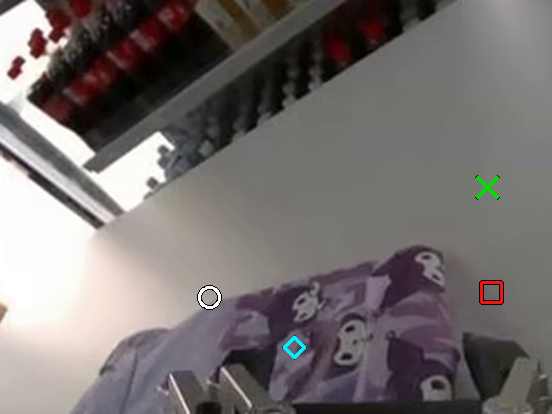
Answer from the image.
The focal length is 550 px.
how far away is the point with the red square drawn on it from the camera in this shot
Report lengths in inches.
9.3 inches
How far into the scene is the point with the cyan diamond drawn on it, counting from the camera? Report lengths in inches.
10.3 inches
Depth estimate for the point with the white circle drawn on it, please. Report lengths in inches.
16.1 inches
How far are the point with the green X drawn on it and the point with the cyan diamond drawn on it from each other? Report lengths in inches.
5.2 inches
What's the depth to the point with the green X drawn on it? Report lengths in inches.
11.1 inches
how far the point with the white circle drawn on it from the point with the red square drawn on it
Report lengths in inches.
8.9 inches
